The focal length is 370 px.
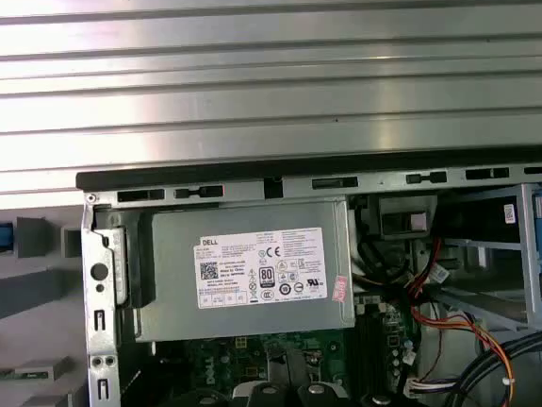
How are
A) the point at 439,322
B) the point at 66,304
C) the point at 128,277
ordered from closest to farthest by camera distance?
the point at 128,277
the point at 439,322
the point at 66,304

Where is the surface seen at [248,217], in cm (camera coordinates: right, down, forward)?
(-1.4, 0.9, 22.2)

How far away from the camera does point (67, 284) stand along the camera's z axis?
0.363 metres

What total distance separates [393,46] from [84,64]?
0.323m

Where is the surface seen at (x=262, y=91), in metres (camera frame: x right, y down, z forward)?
(-0.009, -0.116, 0.390)

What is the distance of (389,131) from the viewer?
393mm

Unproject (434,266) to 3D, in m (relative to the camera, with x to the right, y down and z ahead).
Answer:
(0.143, 0.056, 0.327)

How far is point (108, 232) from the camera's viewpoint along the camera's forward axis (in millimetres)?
205

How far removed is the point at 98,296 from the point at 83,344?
0.664ft

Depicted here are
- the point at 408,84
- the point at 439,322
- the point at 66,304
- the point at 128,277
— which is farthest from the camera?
the point at 408,84

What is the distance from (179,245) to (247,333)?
0.066 m

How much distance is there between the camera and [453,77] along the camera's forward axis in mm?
399

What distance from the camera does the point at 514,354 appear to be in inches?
11.21

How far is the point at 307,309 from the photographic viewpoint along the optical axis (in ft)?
0.723

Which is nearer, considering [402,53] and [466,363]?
[466,363]

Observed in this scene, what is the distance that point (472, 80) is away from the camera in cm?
40.0

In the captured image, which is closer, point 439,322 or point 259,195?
point 259,195

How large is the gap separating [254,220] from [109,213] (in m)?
0.083

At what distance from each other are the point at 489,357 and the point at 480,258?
4.41 inches

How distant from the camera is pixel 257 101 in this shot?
0.389 metres

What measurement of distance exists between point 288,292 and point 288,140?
0.205m

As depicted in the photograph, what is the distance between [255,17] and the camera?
1.294 feet

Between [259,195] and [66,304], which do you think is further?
[66,304]
